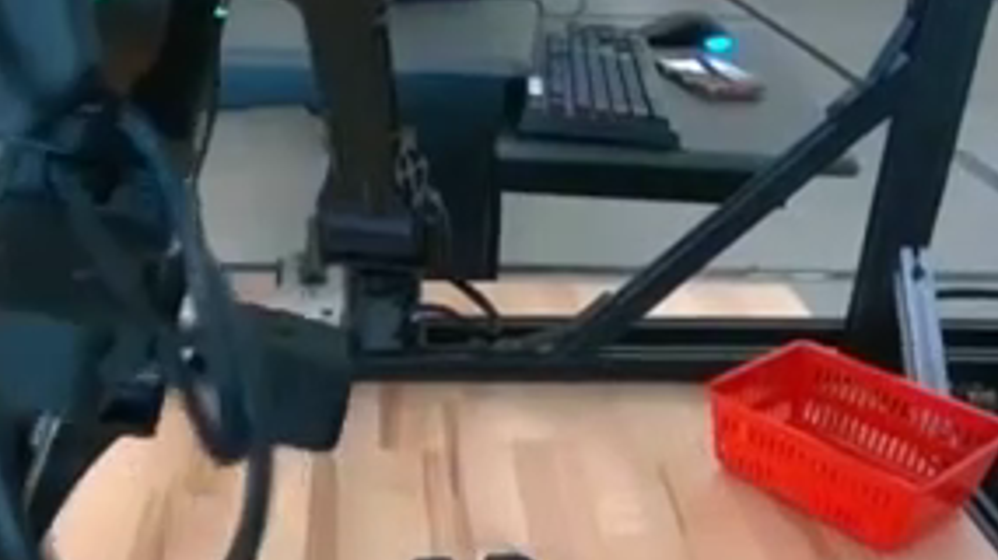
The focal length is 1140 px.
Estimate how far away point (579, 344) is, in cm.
82.2
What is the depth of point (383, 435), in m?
0.762
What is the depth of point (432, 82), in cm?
109.7
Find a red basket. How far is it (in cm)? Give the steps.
Location: (863, 477)
Edge pixels: (713, 391), (969, 495)
Size in pixels = sqrt((969 - 713)^2 + (495 - 391)^2) = 276 px
Actual size: about 15.6 cm
Depth = focal length * actual size / size in pixels = 1140 * 15.6 / 276 = 64.4 cm
